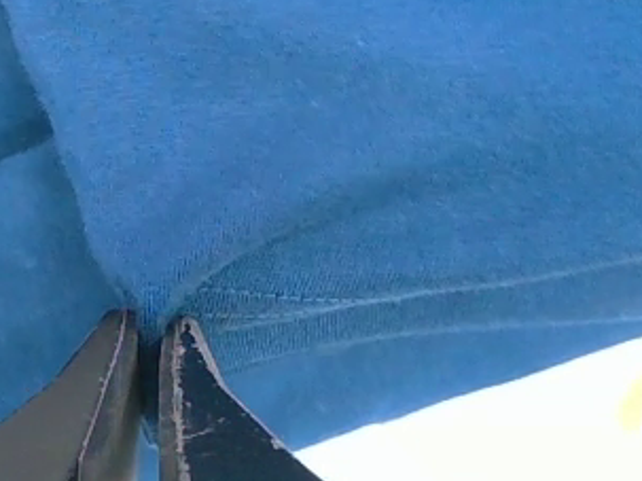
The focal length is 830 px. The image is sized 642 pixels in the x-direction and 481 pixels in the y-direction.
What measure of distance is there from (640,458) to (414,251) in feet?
0.425

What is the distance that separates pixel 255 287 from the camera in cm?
14.1

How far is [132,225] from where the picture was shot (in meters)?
0.135

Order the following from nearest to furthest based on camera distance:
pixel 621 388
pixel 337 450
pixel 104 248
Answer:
pixel 104 248 → pixel 337 450 → pixel 621 388

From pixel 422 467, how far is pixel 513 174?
97mm

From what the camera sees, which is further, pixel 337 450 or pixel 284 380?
pixel 337 450

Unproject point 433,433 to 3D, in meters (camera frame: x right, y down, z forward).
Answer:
(0.027, 0.047, 0.212)

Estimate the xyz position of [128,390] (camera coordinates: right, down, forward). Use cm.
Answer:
(-2.4, 1.9, 10.3)

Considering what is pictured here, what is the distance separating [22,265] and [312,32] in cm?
7.1

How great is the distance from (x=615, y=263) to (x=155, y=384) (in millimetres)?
84

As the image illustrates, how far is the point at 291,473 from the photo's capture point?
0.266ft

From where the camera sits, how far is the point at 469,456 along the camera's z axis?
0.218 meters

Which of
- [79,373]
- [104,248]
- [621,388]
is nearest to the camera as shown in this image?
[79,373]

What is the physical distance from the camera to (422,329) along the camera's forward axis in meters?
0.169

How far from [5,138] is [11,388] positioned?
0.050 m

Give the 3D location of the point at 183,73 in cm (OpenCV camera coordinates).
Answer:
(-2.3, -2.8, 13.5)

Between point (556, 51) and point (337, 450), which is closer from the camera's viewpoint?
point (556, 51)

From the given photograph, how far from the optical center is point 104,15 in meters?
0.133

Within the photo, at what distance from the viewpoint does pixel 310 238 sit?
14.1 centimetres

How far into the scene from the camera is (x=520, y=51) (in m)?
0.143

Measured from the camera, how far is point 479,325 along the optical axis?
0.565 feet

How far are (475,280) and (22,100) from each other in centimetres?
9.1
